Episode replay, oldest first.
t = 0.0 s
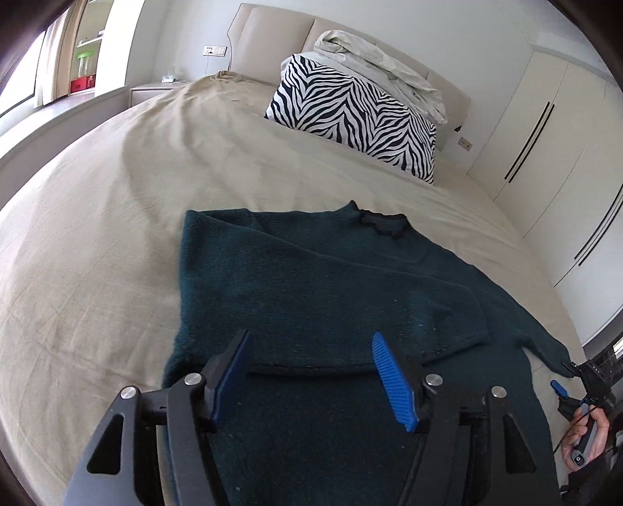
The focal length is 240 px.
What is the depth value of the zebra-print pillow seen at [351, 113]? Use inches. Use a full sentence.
The zebra-print pillow seen at [351, 113] is at a depth of 23.8 in.
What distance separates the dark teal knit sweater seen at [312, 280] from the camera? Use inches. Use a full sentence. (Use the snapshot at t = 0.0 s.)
The picture puts the dark teal knit sweater seen at [312, 280] at a depth of 8.9 in.
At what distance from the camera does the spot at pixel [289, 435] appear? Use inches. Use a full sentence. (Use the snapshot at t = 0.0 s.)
The range from the camera to the spot at pixel [289, 435] is 5.1 in.
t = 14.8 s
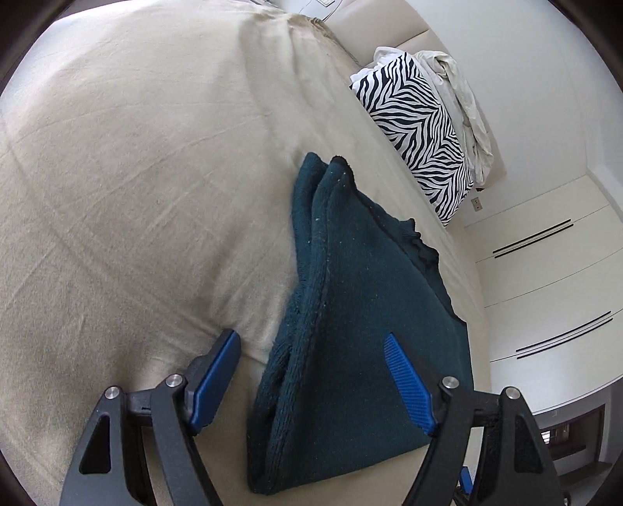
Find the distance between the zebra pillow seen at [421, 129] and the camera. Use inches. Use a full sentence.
The range from the camera to the zebra pillow seen at [421, 129] is 23.2 in.
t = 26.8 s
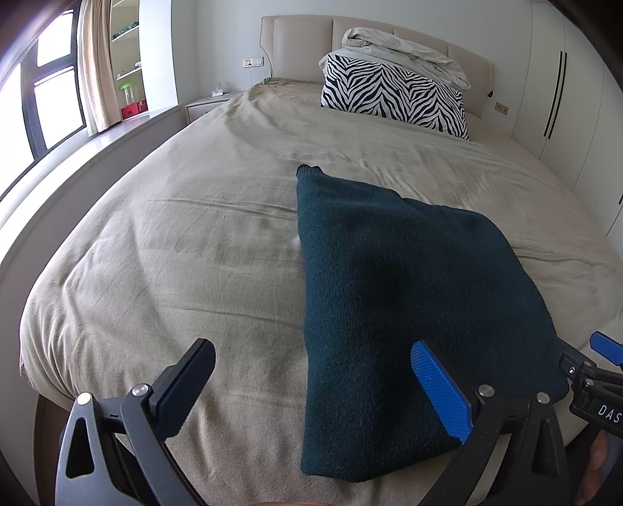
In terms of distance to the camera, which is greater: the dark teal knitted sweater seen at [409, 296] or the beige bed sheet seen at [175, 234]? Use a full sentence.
Between the dark teal knitted sweater seen at [409, 296] and the beige bed sheet seen at [175, 234], the more distant from the lens is the beige bed sheet.
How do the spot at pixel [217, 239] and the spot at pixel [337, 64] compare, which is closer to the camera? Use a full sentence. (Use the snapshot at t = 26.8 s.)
Measured from the camera, the closer of the spot at pixel [217, 239] and the spot at pixel [337, 64] is the spot at pixel [217, 239].
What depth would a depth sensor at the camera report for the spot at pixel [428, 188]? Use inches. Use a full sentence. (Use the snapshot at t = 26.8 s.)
From the look of it, the spot at pixel [428, 188] is 13.1 in from the camera.
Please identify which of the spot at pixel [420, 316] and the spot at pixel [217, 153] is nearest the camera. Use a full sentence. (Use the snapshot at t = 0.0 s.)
The spot at pixel [420, 316] and the spot at pixel [217, 153] differ in depth, and the closer of them is the spot at pixel [420, 316].
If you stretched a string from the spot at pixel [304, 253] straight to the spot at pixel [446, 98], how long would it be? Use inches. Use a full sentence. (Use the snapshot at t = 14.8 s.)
Taking depth into account, the spot at pixel [304, 253] and the spot at pixel [446, 98] are 37.2 in apart.
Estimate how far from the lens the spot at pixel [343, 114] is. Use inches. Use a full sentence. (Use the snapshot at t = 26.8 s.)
Measured from the camera, the spot at pixel [343, 114] is 24.8 in away.
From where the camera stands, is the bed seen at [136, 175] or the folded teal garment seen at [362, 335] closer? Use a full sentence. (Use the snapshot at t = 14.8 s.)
Between the bed seen at [136, 175] and the folded teal garment seen at [362, 335], the one that comes first in depth is the bed.
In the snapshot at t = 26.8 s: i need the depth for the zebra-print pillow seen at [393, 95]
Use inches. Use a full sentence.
Relative to the camera, the zebra-print pillow seen at [393, 95] sits at a depth of 26.3 in.
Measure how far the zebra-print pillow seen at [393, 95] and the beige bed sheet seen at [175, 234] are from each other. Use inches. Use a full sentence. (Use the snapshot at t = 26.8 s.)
Measured point to point, the zebra-print pillow seen at [393, 95] and the beige bed sheet seen at [175, 234] are 34.0 in apart.
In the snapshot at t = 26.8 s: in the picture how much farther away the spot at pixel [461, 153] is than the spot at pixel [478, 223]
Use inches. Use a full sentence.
The additional distance from the camera to the spot at pixel [461, 153], beyond the spot at pixel [478, 223], is 11.0 in.
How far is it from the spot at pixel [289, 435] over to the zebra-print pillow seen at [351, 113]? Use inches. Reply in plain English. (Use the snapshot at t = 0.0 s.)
Straight-line distance, the spot at pixel [289, 435] to the zebra-print pillow seen at [351, 113]: 30.0 in.
